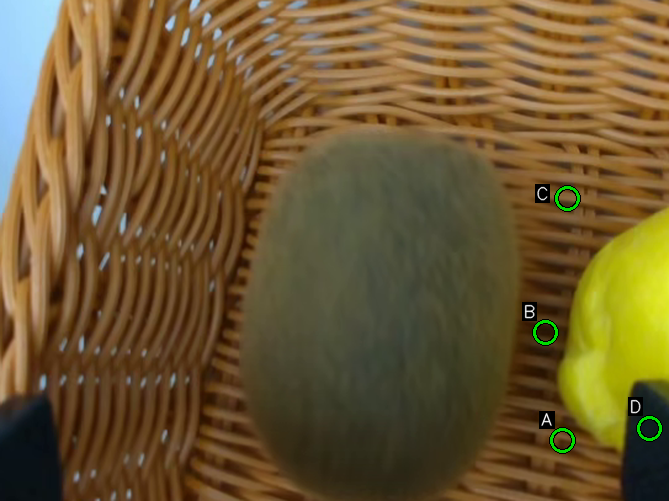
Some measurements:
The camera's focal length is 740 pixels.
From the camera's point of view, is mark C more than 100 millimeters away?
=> Yes.
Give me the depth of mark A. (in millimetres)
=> 190 millimeters.
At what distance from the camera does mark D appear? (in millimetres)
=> 111 millimeters.
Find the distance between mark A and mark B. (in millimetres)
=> 27 millimeters.
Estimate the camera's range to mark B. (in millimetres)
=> 196 millimeters.
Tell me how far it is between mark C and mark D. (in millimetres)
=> 98 millimeters.
